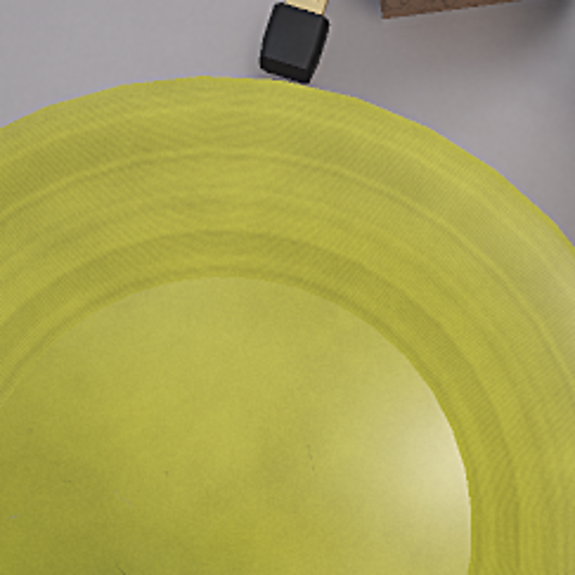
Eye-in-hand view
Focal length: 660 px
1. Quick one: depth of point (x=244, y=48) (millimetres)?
It's roughly 223mm from the lens.
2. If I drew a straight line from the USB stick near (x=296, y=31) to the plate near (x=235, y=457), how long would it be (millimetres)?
Just about 130mm.
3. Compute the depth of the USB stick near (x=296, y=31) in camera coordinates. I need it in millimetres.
Roughly 213mm.
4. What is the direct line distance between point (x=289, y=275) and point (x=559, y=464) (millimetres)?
About 97mm, straight-line.
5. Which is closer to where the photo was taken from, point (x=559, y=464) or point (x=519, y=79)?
Point (x=559, y=464) is closer.
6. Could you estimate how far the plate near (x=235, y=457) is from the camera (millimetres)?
Its depth is about 192mm.
